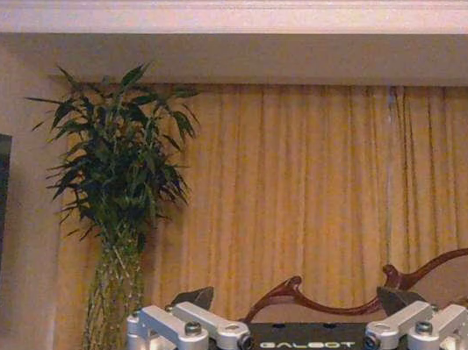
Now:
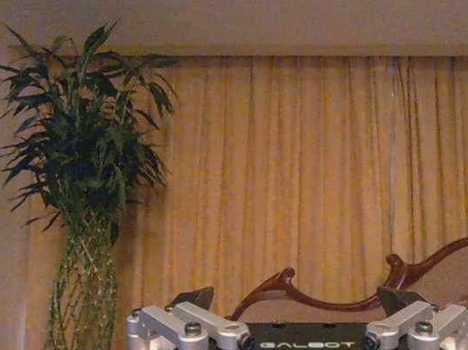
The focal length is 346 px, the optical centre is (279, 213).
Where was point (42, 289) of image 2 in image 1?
[70, 293]
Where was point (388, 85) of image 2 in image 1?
[385, 111]
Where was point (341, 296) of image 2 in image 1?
[342, 301]
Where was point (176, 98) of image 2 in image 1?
[197, 124]
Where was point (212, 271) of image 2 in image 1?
[225, 278]
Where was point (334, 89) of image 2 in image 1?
[336, 115]
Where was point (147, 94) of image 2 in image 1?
[172, 120]
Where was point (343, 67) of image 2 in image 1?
[345, 95]
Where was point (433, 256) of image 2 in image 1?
[425, 266]
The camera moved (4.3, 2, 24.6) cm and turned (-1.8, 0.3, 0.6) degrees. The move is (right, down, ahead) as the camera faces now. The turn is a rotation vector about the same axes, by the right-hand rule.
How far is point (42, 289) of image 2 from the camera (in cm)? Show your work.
Same point in image 1: (70, 293)
Lens distortion: small
Without the rotation = (70, 293) rotated by (1.8, -0.3, -0.6) degrees = (70, 284)
Disparity in x = 70 − 42 = 28 px
Pixels from centre = 70 − 279 = -209 px
Depth = (focal length × move right − pixels from centre × move ahead) / disparity = (346 × 4.3 − (-209) × 24.6) / 28 = (1487.8 − (-5141.4)) / 28 = 6629.2 / 28 = 236.8 cm
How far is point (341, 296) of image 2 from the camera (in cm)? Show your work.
Same point in image 1: (342, 301)
Lens distortion: small
Without the rotation = (342, 301) rotated by (1.8, -0.3, -0.6) degrees = (341, 289)
Disparity in y = 289 − 296 = -7 px, too small to triangulate
Estimated depth ≈ 234.3 cm
